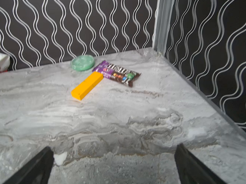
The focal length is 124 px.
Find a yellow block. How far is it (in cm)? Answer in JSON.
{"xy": [87, 86], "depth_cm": 30.4}
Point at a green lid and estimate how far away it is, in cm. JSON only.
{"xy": [82, 63], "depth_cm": 38.0}
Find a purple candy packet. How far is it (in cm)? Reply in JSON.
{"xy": [117, 71], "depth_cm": 33.4}
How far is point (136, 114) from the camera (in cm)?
24.8
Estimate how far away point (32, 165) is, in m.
0.073
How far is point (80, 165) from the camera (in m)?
0.187
